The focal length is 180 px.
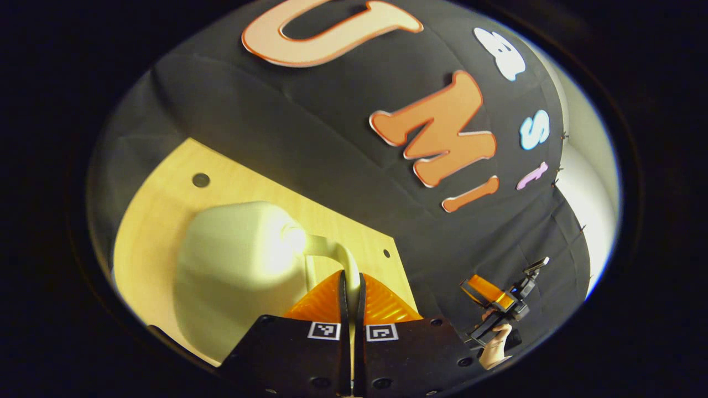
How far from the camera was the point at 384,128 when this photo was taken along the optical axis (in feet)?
1.346

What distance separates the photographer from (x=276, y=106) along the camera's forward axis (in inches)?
12.92

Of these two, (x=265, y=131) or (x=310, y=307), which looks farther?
(x=265, y=131)

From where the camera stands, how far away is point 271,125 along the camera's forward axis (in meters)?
0.366

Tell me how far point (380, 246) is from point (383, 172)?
479 millimetres

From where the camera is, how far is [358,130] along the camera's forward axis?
414mm

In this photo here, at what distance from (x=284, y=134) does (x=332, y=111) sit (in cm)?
13.9

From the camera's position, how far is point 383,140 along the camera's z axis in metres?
0.446

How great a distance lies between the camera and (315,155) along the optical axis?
1.545ft

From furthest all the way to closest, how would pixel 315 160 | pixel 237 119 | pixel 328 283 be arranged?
pixel 315 160, pixel 237 119, pixel 328 283

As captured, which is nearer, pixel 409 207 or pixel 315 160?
pixel 315 160

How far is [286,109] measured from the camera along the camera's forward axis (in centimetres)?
33.9

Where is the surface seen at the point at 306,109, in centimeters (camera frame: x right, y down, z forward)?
(-10.8, -24.5, 34.8)

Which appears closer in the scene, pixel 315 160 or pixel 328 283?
pixel 328 283

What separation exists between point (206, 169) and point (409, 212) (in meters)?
0.830

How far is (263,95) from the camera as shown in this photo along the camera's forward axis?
29.6 centimetres

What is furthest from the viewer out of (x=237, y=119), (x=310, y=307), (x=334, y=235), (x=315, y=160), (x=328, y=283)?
(x=334, y=235)

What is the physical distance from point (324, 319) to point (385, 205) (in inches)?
25.98

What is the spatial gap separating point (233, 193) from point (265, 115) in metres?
0.298

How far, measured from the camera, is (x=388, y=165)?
52.5cm

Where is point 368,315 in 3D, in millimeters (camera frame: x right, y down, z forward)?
(8, 72, 80)

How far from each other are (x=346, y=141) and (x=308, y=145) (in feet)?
0.334

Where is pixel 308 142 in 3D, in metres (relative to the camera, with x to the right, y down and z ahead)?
(-0.118, -0.179, 0.430)
